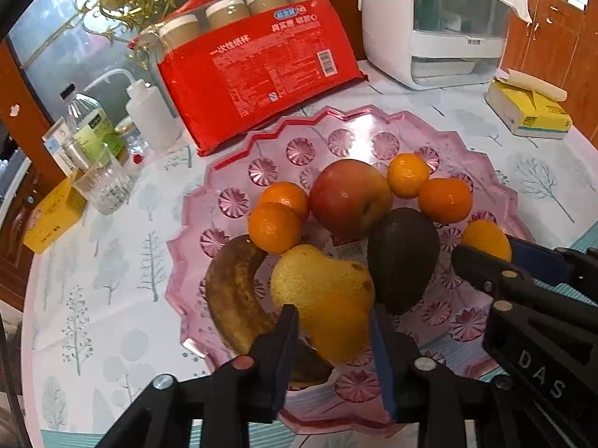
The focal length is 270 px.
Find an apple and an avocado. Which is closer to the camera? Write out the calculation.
Apple: at (349, 195), depth: about 20.6 cm
Avocado: at (401, 264), depth: about 17.9 cm
Depths: 17.9 < 20.6
Closer: avocado
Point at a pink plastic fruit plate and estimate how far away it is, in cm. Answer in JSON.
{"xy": [227, 193], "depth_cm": 22.7}
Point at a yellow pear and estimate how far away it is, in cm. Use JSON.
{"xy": [318, 280], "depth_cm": 16.0}
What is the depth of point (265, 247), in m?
0.18
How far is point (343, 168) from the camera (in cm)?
20.8
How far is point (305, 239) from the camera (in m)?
0.25
